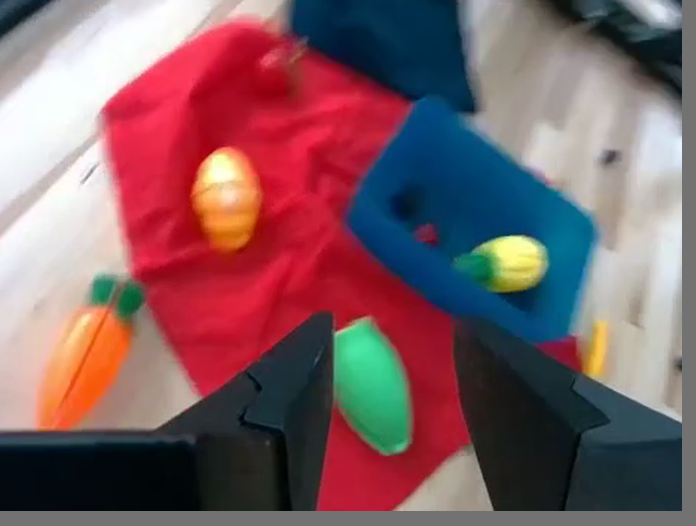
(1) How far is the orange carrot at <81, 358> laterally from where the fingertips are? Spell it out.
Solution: Left: six inches
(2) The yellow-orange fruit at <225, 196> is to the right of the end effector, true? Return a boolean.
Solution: False
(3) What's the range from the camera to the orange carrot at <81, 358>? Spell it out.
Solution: Ten inches
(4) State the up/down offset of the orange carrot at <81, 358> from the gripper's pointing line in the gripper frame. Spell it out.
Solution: Down: four inches
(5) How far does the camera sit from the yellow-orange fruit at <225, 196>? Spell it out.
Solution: Thirteen inches
